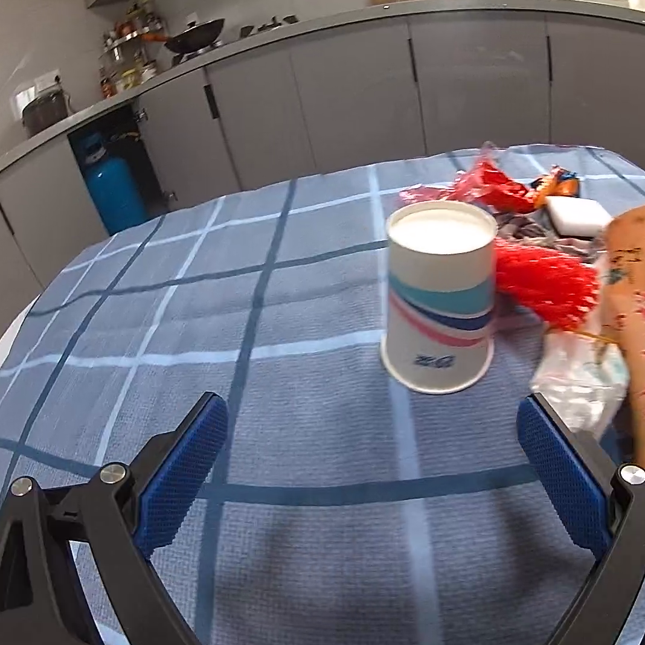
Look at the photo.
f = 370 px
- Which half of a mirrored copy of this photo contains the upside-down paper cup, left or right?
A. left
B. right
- A. left
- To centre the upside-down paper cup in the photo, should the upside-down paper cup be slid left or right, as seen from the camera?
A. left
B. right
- A. left
